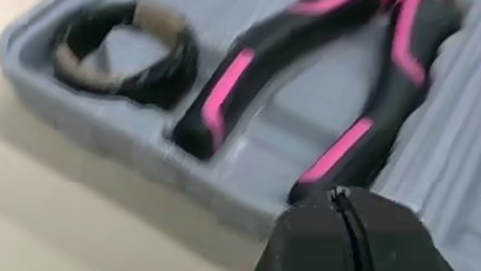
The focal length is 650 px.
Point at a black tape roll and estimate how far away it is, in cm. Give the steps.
Pixel: (156, 86)
Endpoints: (54, 34), (197, 63)
Apparent size = sqrt((197 - 54)**2 + (63 - 34)**2) = 146 px
Physical size ~ 4.3 cm
Depth = focal length * physical size / apparent size = 650 * 4.3 / 146 = 19.1 cm
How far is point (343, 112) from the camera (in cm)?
18.6
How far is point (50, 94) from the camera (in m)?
0.171
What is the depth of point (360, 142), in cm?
17.0
